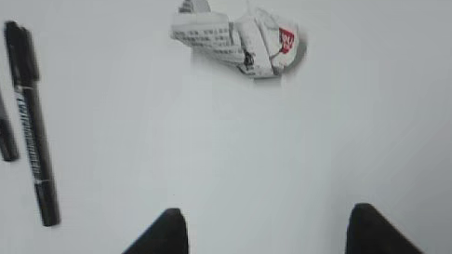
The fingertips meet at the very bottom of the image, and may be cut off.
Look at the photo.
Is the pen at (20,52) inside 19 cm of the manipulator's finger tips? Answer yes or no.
no
